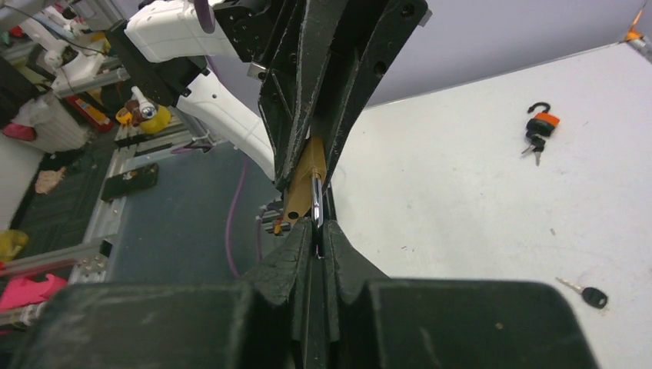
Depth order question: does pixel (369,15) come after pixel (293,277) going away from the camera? Yes
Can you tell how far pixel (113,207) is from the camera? Around 805 millimetres
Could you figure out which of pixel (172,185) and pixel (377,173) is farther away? Pixel (172,185)
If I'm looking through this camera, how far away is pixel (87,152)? Around 2246 millimetres
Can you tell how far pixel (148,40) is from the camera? Around 409 millimetres
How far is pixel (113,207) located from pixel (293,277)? Around 881 millimetres
